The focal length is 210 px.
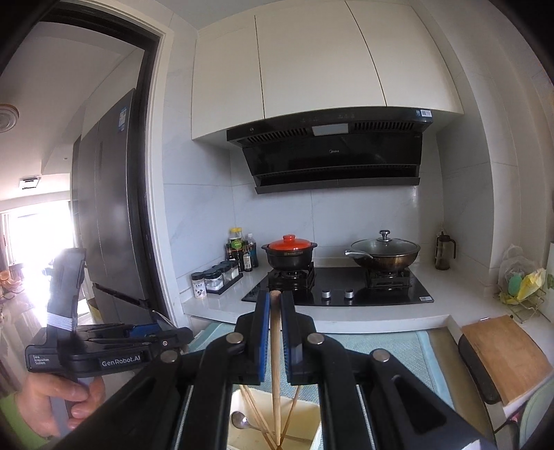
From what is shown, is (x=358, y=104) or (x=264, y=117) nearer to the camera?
(x=358, y=104)

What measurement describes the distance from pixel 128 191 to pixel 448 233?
156.7 centimetres

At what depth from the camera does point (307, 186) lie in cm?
106.4

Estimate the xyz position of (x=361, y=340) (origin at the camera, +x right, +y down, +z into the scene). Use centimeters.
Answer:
(27.1, 31.1, 56.2)

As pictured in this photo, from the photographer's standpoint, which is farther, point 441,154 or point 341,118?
point 441,154

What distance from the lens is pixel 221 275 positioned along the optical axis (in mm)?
953

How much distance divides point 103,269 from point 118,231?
1.247ft

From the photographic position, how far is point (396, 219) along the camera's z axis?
1017 millimetres

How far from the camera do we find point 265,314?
3.86 inches

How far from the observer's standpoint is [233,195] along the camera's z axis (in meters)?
1.29

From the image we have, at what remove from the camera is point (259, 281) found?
3.290 feet

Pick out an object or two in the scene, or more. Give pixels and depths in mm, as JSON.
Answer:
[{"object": "tub", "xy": [308, 417], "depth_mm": 254}]

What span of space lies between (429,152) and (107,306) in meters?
2.20

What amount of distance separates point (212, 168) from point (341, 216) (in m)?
0.75

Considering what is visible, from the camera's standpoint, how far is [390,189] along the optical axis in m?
1.00

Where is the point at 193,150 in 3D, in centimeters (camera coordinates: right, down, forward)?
(-38.7, -42.6, 90.7)

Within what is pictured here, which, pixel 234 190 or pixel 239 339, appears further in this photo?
pixel 234 190

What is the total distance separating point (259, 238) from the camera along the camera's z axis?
127.9cm
